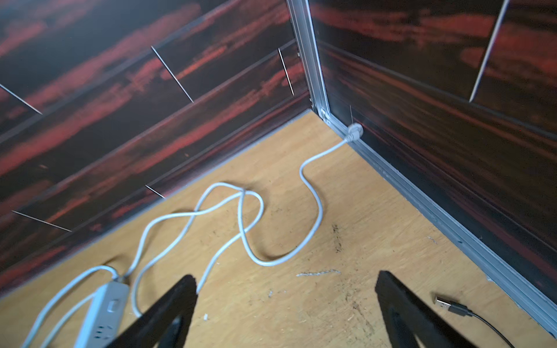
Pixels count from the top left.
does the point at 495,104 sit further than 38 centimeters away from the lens no
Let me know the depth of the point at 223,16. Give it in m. Estimated at 0.361 meters.
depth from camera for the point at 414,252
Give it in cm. Maybe 25.6 centimeters.
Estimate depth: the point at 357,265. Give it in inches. The depth is 10.7 inches.
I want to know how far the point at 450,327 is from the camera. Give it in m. Depth: 0.063 meters.
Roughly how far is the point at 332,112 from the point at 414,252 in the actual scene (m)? Approximately 0.363 meters.
